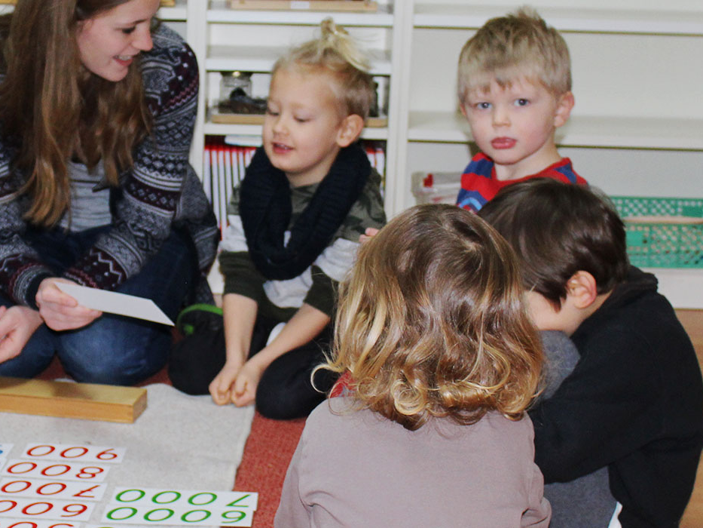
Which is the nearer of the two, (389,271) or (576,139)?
(389,271)

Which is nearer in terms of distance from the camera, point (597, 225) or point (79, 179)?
point (597, 225)

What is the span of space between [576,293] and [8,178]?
1025 millimetres

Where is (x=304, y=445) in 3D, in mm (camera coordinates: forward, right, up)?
(1058, -45, -172)

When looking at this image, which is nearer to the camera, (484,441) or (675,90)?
(484,441)

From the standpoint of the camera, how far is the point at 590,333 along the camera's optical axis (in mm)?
1330

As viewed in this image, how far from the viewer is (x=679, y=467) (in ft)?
4.36

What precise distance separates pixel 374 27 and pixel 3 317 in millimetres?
1265

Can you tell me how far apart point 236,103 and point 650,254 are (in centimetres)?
105

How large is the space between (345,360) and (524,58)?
3.14ft

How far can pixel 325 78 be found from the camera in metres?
1.91

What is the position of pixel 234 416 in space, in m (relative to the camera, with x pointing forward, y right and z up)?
(1.86, -0.20, -0.26)

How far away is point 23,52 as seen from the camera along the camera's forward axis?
1.77m

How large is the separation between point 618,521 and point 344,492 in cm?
48

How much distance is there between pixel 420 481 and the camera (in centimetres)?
101

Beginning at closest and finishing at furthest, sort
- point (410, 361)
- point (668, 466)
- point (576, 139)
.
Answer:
point (410, 361) < point (668, 466) < point (576, 139)

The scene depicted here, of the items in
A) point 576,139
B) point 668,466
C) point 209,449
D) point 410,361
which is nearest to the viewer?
point 410,361

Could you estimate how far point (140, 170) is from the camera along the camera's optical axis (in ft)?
6.34

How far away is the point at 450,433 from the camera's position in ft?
3.39

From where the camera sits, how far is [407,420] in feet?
3.36

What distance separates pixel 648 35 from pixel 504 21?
1130 mm

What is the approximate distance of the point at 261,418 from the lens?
188 centimetres

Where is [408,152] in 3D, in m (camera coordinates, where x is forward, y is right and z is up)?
(2.96, 0.15, 0.29)
